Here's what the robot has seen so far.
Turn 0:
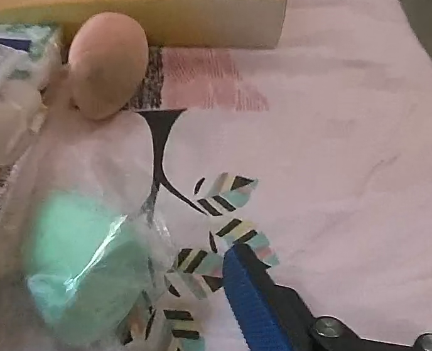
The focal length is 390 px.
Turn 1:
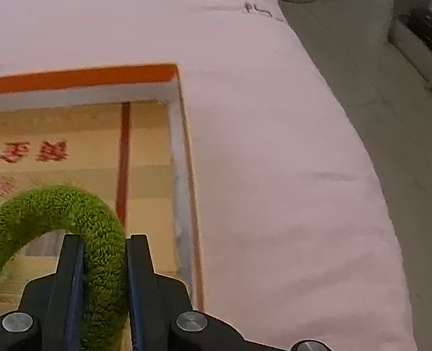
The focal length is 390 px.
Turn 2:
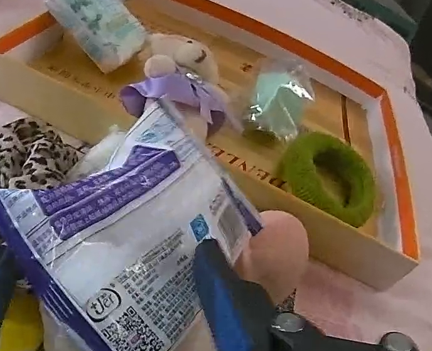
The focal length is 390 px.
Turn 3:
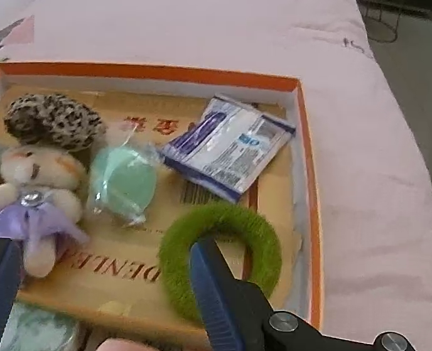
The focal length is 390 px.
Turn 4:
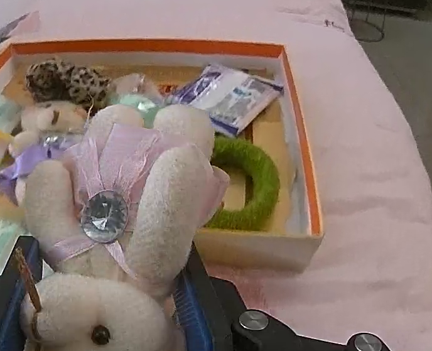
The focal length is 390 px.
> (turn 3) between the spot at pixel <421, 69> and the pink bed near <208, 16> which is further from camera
spot at pixel <421, 69>
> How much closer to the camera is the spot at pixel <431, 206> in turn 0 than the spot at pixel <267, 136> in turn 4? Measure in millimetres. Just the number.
150
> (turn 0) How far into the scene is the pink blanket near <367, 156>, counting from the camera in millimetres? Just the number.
179
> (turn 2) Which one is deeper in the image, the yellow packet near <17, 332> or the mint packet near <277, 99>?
mint packet
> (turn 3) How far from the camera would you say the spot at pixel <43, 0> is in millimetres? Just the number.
547
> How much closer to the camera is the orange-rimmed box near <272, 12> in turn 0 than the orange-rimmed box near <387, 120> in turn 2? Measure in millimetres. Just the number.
150
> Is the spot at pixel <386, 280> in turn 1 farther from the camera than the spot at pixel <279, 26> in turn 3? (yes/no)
no
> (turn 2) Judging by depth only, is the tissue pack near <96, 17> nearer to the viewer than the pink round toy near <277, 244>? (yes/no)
no
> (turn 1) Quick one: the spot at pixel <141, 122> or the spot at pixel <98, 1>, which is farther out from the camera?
spot at pixel <98, 1>
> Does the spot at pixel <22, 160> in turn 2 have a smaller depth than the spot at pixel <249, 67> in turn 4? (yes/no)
yes
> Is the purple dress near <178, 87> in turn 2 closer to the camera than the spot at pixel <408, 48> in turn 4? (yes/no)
yes
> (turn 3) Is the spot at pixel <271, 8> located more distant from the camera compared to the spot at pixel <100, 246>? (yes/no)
yes
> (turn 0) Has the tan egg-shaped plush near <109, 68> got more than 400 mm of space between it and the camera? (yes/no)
no
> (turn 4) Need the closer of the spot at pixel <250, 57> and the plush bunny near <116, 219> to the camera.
plush bunny near <116, 219>
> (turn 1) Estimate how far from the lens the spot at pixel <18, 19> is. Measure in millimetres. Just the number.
374
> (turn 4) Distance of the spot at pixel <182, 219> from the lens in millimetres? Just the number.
103
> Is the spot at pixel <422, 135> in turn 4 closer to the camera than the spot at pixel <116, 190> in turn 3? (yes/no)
no
